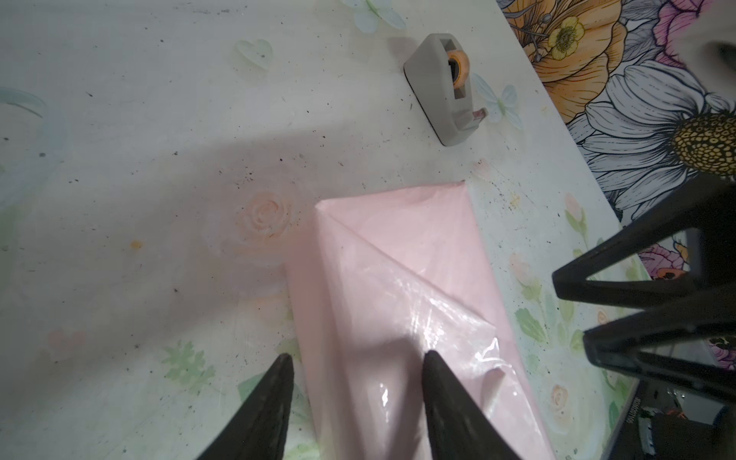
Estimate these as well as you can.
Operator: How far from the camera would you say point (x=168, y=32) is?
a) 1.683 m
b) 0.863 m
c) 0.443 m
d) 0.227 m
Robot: d)
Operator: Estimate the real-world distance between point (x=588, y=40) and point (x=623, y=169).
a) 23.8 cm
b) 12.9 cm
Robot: a)
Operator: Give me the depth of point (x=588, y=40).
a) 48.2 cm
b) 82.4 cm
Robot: a)
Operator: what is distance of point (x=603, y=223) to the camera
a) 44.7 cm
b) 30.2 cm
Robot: a)
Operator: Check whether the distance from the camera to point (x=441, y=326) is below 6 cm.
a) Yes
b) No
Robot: b)
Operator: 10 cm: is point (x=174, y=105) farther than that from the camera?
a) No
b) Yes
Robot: b)
